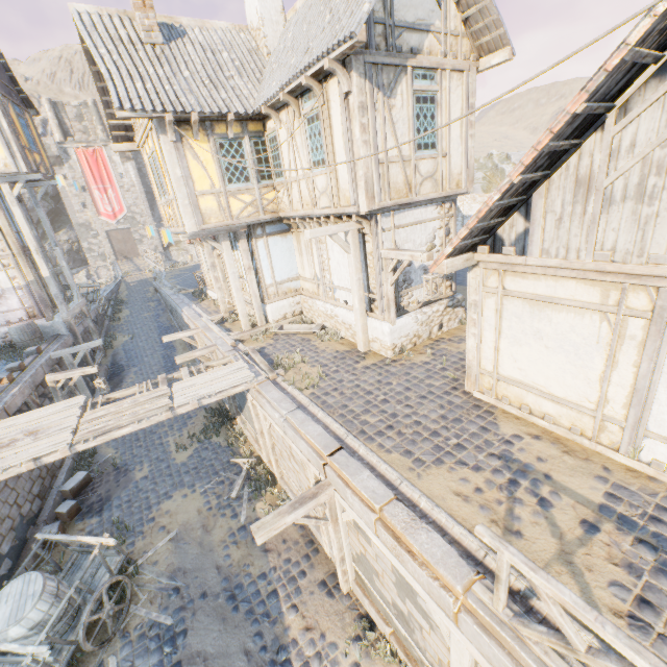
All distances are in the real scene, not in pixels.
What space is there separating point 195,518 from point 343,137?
10.6 metres

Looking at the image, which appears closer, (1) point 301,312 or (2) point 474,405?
(2) point 474,405

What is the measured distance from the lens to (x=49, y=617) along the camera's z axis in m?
6.10

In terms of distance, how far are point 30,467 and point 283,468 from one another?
556 centimetres

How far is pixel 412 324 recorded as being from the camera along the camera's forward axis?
31.7 ft

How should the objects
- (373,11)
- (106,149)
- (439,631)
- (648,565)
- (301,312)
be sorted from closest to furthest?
(648,565) → (439,631) → (373,11) → (301,312) → (106,149)

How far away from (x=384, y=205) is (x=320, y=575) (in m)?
8.67

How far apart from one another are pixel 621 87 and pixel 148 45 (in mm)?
11494

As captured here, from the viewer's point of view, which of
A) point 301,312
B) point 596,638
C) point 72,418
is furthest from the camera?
point 301,312

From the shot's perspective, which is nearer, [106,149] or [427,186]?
[427,186]

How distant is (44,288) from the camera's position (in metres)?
16.5

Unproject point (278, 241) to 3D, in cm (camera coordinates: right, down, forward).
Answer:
(-201, -339, 1227)

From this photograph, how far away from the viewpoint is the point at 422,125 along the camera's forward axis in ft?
26.8

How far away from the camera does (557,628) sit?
3482mm

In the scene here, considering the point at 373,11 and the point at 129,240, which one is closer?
the point at 373,11

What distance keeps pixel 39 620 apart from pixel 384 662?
20.3 ft

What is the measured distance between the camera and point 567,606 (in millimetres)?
2740

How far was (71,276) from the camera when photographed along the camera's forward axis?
17.6 meters

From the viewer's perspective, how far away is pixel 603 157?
4203 mm

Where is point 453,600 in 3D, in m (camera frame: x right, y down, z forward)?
(1.39, 3.09, 3.85)

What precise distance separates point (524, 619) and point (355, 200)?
304 inches

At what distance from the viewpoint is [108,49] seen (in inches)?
350

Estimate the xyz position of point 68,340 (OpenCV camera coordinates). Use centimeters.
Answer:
(-1234, 32, 1552)
